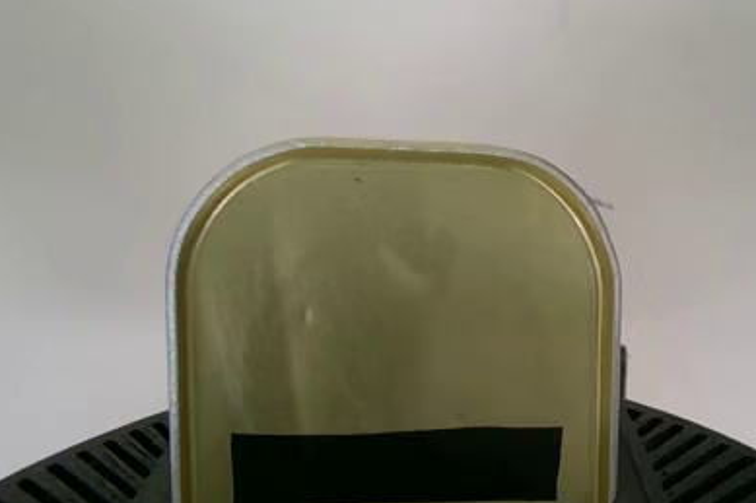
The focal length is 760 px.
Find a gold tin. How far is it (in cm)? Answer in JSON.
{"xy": [403, 331], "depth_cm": 9.9}
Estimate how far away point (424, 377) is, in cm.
10.0
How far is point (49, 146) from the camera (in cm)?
25.4
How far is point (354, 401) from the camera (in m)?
0.098
